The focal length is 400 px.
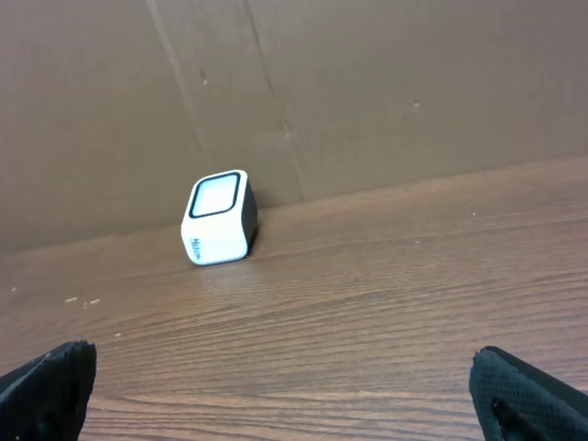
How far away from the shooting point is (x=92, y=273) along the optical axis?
2.105 ft

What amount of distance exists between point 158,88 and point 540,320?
0.601 meters

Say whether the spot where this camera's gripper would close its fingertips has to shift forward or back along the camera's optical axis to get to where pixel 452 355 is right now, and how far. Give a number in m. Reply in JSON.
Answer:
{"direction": "forward", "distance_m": 0.216}

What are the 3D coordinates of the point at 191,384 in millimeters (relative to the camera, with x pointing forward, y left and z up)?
(360, 94, -149)

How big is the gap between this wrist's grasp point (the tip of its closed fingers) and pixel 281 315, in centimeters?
32.4

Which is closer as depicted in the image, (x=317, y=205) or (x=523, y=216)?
(x=523, y=216)

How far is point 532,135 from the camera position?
1.842 ft

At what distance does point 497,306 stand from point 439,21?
37.7 cm

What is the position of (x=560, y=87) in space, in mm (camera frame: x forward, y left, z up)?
(527, -351, 175)

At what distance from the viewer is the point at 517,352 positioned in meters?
0.299

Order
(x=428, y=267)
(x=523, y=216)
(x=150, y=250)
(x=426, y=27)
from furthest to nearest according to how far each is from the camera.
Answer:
1. (x=150, y=250)
2. (x=426, y=27)
3. (x=523, y=216)
4. (x=428, y=267)

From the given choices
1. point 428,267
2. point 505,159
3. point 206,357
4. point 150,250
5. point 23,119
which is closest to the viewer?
point 206,357

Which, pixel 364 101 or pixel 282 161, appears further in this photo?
pixel 282 161

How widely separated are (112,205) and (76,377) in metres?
0.759

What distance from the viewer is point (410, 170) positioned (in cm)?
62.1

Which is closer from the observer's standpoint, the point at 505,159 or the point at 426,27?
the point at 426,27

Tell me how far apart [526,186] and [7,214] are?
0.993 metres

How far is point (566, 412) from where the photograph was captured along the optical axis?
0.214ft

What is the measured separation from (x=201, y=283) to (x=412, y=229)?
0.277 metres

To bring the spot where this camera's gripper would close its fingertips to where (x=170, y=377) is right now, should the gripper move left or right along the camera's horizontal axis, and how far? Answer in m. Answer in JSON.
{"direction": "left", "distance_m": 0.114}

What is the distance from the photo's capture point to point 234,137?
0.653 m

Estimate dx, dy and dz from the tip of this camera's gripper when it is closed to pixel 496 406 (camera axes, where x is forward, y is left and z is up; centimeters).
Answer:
(-1.0, -4.6, -0.5)

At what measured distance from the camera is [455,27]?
20.39 inches

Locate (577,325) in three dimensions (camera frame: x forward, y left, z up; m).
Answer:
(0.306, -0.216, -0.080)

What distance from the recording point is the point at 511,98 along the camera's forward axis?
21.45 inches

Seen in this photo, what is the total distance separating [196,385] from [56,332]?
26.5cm

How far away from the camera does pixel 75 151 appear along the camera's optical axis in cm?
73.2
